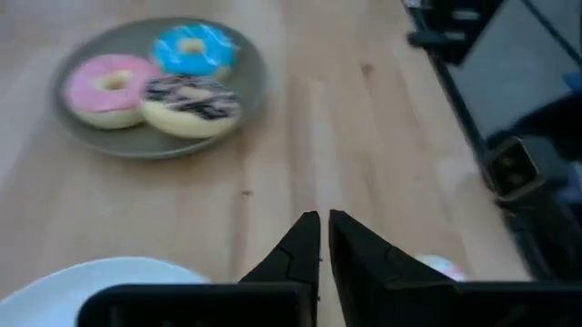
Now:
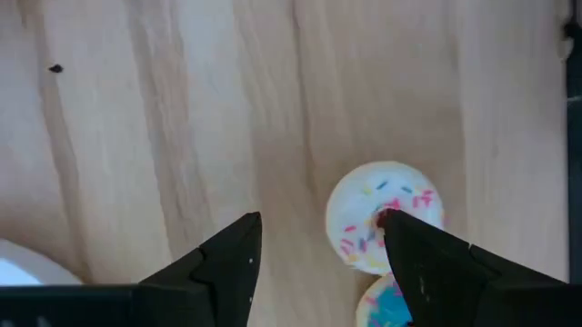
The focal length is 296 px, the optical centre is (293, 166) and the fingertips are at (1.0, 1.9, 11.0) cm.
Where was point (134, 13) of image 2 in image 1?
[291, 176]
